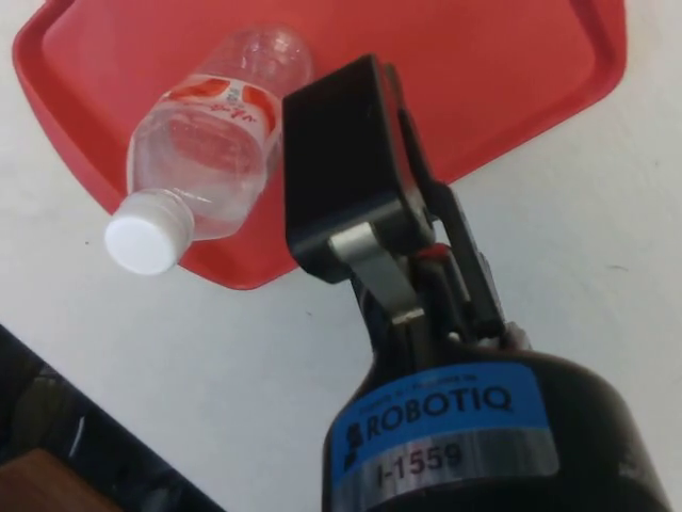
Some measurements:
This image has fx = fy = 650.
**Question:** Can I get the width of the white cap? [cm]
**Answer:** 3.1

**Question:** Estimate the real-world distance between the tray at x=496, y=72 and the bottle at x=205, y=152. [cm]
**Answer:** 21.9

**Question:** Camera distance of the bottle at x=205, y=152? [cm]
**Answer:** 30.0

